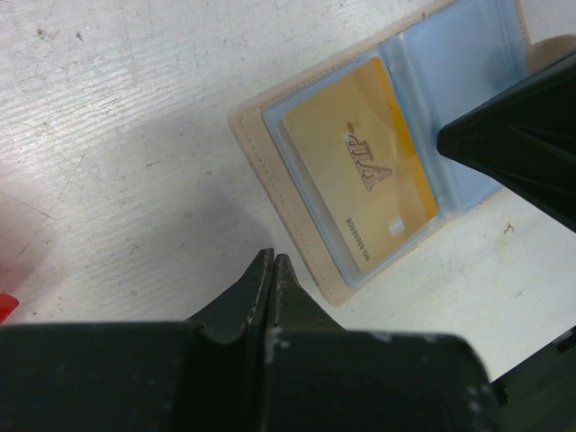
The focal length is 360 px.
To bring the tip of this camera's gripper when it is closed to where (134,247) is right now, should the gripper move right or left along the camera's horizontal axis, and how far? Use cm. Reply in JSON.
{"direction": "left", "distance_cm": 5.7}

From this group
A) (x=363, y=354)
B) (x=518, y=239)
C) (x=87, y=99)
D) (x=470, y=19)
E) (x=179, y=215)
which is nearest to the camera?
(x=363, y=354)

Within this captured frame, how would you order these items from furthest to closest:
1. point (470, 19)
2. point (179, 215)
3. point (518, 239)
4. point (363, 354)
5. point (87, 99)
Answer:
point (518, 239)
point (470, 19)
point (179, 215)
point (87, 99)
point (363, 354)

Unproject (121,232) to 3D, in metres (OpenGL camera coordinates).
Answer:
(-0.066, -0.005, -0.141)

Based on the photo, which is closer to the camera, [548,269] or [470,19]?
[470,19]

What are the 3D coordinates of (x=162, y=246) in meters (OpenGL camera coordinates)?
(-0.052, -0.011, -0.148)

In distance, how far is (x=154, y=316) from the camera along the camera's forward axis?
15.3 cm

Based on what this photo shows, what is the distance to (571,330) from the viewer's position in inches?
10.23

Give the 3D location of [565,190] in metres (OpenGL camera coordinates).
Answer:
(0.101, 0.011, -0.127)

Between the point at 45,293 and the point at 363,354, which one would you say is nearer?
the point at 363,354

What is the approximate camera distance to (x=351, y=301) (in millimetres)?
186

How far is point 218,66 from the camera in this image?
13.9cm

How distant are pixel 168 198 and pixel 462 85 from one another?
0.150 metres

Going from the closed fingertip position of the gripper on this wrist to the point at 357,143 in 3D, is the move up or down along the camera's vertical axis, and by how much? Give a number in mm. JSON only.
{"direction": "up", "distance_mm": 52}

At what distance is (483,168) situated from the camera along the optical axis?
0.481ft

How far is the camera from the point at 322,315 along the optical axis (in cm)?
8.3

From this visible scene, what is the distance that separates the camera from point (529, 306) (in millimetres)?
237

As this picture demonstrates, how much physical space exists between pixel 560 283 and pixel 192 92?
0.266 meters

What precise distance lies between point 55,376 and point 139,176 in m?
0.119

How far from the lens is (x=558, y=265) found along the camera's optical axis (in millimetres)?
237

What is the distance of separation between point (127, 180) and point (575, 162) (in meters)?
0.159

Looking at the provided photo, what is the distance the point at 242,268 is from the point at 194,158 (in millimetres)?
53

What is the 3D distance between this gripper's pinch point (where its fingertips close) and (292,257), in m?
0.021

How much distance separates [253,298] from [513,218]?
7.46 inches

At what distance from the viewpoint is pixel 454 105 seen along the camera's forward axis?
17.5cm

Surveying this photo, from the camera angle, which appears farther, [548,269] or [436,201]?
[548,269]

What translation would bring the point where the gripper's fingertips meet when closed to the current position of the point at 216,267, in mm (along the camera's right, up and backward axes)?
(-26, -4, -8)
